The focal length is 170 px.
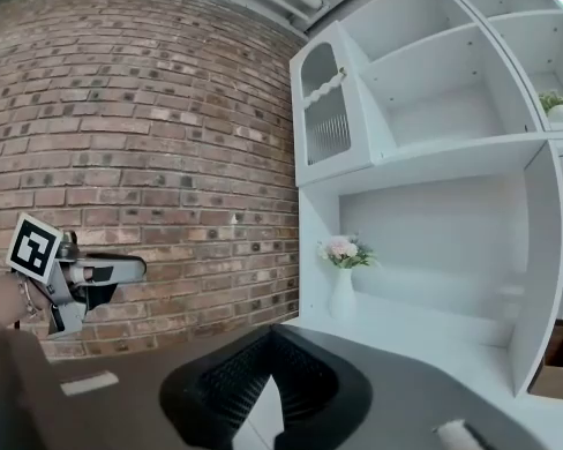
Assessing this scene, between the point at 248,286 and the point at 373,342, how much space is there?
482 mm

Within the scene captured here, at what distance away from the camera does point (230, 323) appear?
59.1cm

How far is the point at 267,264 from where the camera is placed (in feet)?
2.32

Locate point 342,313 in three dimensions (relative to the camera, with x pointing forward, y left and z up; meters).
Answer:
(0.585, -0.230, -0.327)

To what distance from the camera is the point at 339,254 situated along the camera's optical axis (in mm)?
558

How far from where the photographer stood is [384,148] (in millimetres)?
472

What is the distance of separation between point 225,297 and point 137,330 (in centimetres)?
32.5

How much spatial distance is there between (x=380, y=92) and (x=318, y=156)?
33.0cm

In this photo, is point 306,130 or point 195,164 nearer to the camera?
point 195,164

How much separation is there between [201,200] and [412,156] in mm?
617

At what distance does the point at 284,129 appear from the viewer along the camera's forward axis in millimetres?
794

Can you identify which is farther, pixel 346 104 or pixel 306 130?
pixel 306 130

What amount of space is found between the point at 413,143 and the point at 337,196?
1.246 ft

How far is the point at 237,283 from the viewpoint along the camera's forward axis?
622 mm

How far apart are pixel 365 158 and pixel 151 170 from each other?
62.3 centimetres

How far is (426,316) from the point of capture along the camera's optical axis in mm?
440

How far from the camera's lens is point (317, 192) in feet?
2.29

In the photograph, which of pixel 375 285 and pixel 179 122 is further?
pixel 375 285

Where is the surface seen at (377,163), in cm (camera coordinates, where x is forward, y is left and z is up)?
(41.0, -24.8, 16.2)

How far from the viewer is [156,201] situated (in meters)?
0.47

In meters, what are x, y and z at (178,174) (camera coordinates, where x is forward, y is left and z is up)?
(0.513, 0.336, 0.170)
